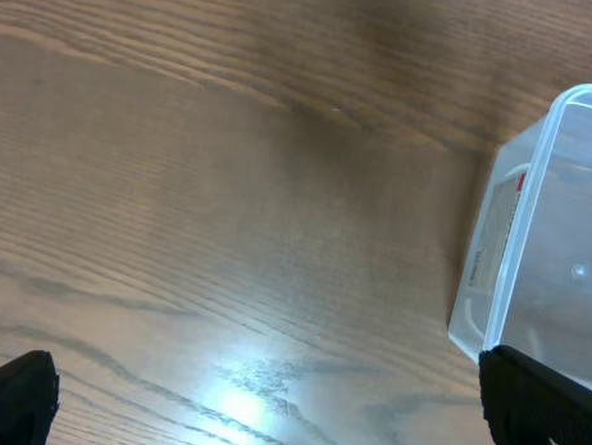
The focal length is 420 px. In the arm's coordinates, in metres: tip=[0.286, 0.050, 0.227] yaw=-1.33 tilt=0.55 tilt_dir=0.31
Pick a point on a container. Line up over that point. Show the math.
Container: at (574, 285)
Going straight down, the gripper lands at: (292, 291)
Gap right in the picture ≈ 0.220 m
Gap up in the picture ≈ 0.009 m
Picture right, in the arm's axes = (cos(yaw), sin(yaw)) = (cos(-1.33), sin(-1.33)) = (0.238, -0.971)
Picture up, in the arm's axes = (-sin(yaw), cos(yaw)) = (0.971, 0.238)
Move = gap right × picture right + gap up × picture up = 0.220 × (0.238, -0.971) + 0.009 × (0.971, 0.238) = (0.061, -0.211) m
Target = tip + move = (0.286, 0.050) + (0.061, -0.211) = (0.347, -0.161) m
Distance to move = √(0.061² + (-0.211)²) = 0.220 m
Already lined up (within 0.02 m)? 0.220 ≥ 0.02, so no
